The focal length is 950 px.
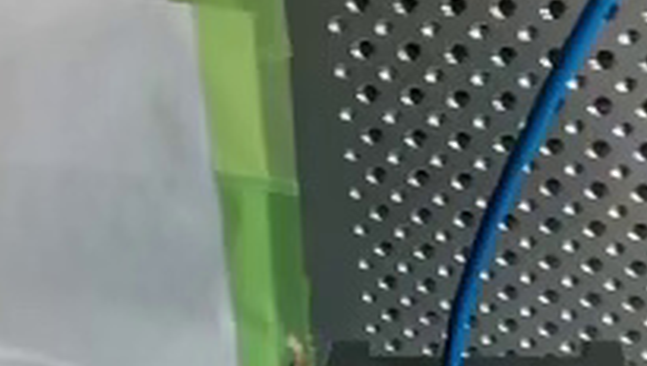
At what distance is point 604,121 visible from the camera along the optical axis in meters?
0.391

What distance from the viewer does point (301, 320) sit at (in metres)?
0.497

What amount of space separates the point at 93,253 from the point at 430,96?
0.218 metres

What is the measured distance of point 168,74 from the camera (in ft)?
1.468

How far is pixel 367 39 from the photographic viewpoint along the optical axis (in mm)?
406

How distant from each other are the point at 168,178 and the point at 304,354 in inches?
4.59

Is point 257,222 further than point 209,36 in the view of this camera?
Yes

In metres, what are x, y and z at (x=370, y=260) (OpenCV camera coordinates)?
(0.023, 0.038, 0.464)

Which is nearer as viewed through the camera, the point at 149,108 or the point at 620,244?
the point at 620,244

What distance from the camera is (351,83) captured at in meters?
0.419

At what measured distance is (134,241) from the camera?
51.0 cm

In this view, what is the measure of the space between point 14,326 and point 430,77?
0.317 meters

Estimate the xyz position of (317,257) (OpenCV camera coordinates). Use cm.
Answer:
(-0.3, 3.7, 47.3)

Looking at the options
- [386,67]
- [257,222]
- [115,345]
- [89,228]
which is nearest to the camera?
[386,67]

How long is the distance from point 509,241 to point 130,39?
19.1 centimetres

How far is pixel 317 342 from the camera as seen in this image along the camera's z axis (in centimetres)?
50.3

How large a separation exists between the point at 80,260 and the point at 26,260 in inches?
1.42

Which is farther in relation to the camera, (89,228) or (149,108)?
(89,228)

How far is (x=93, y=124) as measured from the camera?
0.479 metres

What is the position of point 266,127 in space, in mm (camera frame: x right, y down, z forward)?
(-25, -25, 444)

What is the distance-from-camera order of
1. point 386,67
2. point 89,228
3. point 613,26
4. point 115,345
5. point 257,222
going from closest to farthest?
point 613,26 → point 386,67 → point 257,222 → point 89,228 → point 115,345

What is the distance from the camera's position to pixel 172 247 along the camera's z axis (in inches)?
19.77

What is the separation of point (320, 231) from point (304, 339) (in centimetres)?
7.1
